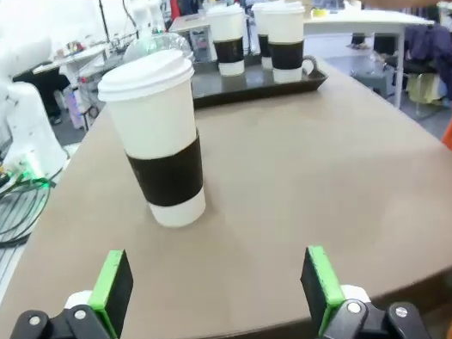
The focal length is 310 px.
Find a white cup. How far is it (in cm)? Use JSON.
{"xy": [226, 19], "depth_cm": 66.9}
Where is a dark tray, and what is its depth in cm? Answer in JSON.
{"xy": [263, 88], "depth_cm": 58.8}
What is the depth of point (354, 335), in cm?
7.9
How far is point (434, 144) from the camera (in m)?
0.388
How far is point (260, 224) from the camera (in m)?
0.315
